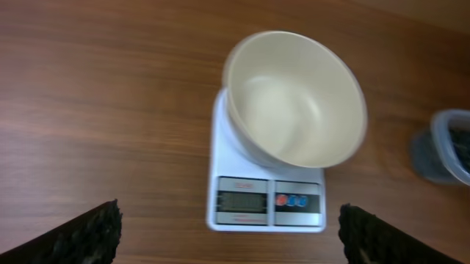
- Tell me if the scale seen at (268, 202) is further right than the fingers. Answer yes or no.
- Yes
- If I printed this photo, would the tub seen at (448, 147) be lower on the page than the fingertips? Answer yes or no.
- No
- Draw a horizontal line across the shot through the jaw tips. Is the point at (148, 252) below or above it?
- Below
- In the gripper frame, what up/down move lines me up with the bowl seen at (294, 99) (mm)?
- Down 32 mm
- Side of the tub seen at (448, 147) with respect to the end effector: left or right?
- Right
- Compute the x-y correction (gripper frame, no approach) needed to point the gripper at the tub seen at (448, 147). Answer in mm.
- Right 304 mm, then down 94 mm
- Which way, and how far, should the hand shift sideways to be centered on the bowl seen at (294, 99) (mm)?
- Right 81 mm
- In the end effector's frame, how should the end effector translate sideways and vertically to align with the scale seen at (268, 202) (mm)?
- Right 41 mm, then down 134 mm
